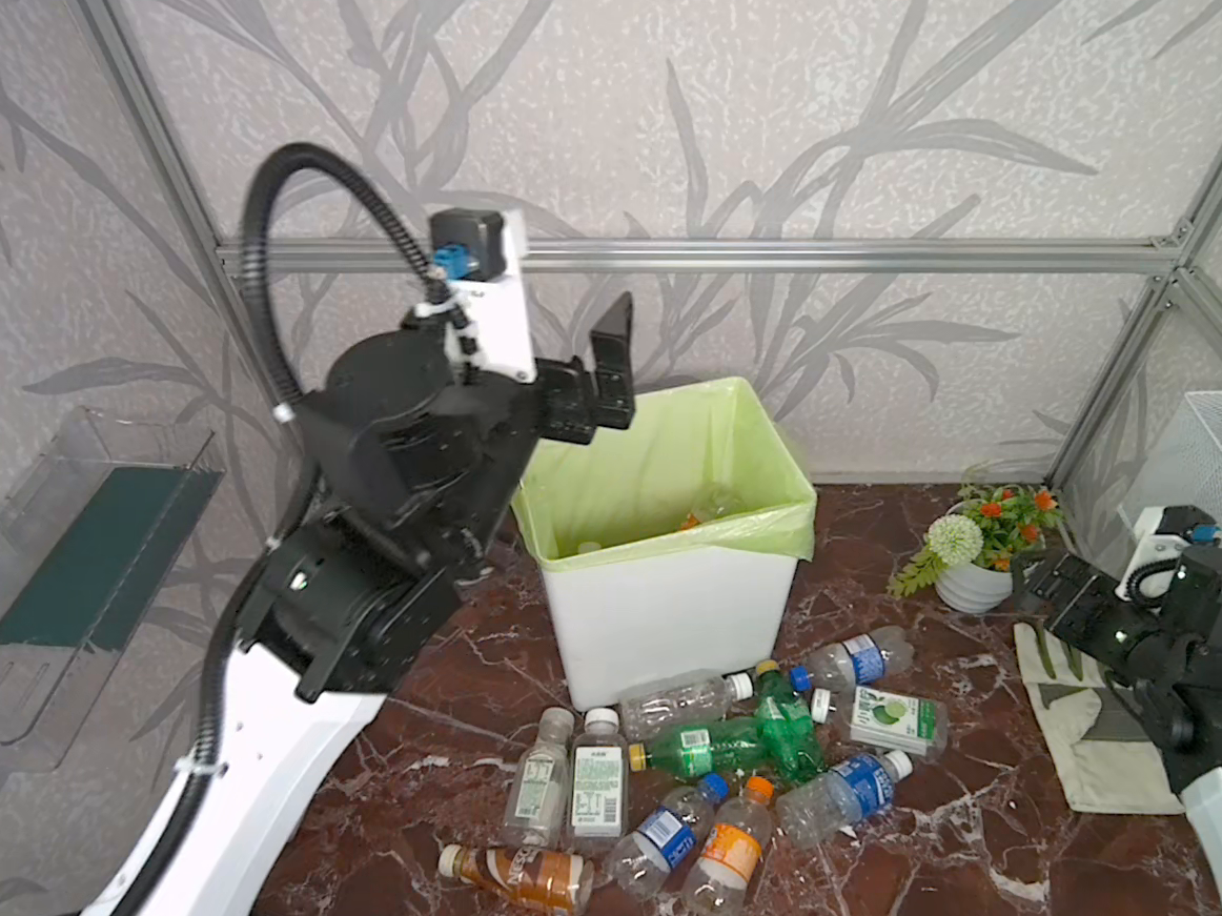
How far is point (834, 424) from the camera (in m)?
1.212
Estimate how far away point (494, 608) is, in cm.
108.5
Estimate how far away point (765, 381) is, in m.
1.155
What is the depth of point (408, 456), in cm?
35.6
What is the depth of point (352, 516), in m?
0.406
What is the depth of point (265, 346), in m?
0.323
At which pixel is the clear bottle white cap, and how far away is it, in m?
(663, 704), 0.933 m
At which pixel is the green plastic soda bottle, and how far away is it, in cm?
(694, 749), 88.7 cm
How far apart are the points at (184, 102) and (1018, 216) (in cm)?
97.1
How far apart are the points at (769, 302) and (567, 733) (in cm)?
62.6
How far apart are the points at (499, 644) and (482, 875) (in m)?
0.322
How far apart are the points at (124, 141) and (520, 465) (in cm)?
74.5
